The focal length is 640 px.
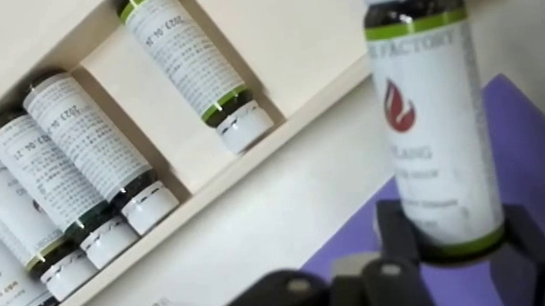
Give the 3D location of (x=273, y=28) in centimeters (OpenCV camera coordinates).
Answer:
(0.1, -5.4, 28.0)

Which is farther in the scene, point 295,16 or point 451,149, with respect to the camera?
point 295,16

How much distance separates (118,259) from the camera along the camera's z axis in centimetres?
28.3

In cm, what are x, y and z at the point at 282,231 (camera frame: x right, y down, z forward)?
(0.5, 3.6, 29.3)

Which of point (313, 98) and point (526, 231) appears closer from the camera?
point (526, 231)

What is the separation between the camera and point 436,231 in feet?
0.49

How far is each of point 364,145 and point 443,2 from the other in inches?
5.81

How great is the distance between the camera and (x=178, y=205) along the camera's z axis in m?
0.30

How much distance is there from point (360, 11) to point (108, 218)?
5.60 inches

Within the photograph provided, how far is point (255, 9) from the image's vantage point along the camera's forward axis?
281 millimetres

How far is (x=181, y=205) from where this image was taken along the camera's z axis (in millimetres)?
285

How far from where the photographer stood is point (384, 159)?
0.28 meters

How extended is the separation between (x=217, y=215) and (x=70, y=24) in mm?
103

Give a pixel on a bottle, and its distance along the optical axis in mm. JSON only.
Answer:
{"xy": [441, 127], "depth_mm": 141}

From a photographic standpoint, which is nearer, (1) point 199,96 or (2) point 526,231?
(2) point 526,231

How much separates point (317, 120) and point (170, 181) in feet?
0.24

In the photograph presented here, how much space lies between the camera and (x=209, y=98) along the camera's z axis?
0.27m

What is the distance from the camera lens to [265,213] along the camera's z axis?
11.54 inches
